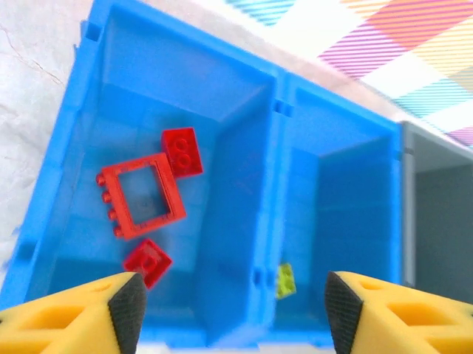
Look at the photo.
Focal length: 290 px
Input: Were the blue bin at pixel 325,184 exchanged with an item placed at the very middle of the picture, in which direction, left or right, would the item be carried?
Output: Right
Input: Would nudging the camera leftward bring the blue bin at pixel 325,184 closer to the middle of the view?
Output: No
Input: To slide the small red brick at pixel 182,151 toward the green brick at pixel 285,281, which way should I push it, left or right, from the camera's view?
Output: Right
